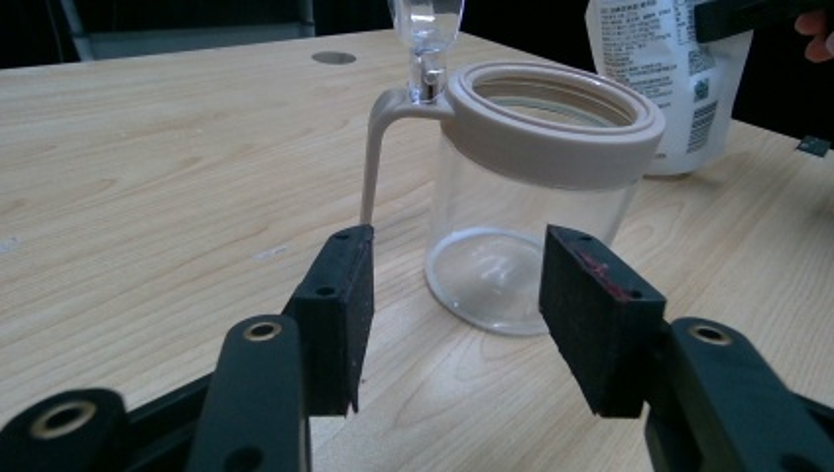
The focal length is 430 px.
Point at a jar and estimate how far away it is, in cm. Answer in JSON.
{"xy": [536, 191], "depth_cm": 14.1}
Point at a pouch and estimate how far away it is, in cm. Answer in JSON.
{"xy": [659, 69], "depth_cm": 26.8}
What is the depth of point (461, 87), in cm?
15.1
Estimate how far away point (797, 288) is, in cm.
22.8
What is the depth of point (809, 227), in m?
0.280
